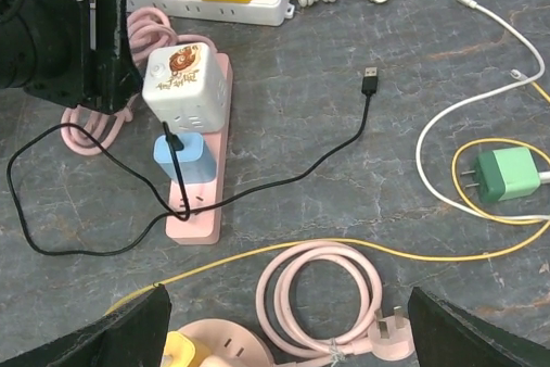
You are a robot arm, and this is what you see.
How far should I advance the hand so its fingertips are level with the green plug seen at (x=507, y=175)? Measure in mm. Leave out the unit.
192
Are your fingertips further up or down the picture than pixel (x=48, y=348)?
up
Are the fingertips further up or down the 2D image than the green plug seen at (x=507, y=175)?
down
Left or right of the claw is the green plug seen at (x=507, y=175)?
right
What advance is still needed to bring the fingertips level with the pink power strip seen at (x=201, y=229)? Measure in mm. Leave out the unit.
169
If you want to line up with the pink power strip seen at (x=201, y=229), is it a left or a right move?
left
